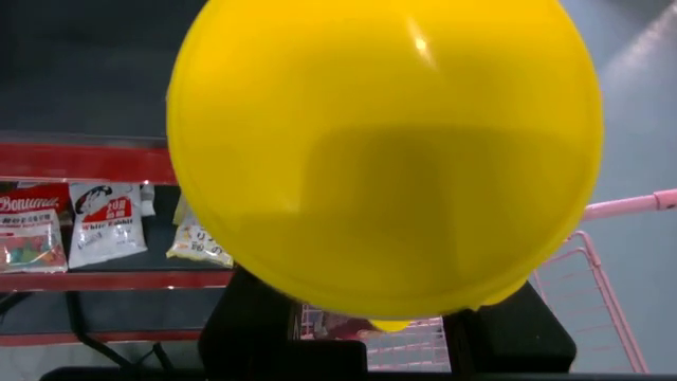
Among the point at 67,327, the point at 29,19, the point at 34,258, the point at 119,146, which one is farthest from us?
the point at 67,327

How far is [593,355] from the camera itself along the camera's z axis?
1.216 meters

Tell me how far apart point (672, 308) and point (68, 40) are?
6.476 ft

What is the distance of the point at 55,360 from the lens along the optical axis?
997 mm

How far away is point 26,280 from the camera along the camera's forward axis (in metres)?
0.659

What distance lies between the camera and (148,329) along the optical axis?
0.985 meters

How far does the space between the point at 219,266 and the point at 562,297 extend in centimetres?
125.0

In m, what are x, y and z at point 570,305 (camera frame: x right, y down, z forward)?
(0.879, 0.405, 1.273)

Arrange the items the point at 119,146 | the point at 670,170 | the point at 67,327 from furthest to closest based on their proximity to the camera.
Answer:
the point at 670,170, the point at 67,327, the point at 119,146

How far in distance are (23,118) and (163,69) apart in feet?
0.435

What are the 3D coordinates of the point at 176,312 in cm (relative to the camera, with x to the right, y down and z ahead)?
(-45.3, 33.8, 100.2)

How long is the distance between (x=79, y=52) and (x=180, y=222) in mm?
388

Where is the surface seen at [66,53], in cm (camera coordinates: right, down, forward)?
(-28.8, -15.4, 37.4)

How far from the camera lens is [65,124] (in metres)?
0.324

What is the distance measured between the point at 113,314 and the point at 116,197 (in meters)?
0.491

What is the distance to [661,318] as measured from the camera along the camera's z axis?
1.317m

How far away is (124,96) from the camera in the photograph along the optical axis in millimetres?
350

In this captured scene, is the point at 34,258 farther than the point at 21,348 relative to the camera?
No

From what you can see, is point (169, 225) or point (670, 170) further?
point (670, 170)

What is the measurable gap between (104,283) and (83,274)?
0.039m

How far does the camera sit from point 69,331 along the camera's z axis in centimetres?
96.7

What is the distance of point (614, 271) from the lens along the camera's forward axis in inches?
53.90
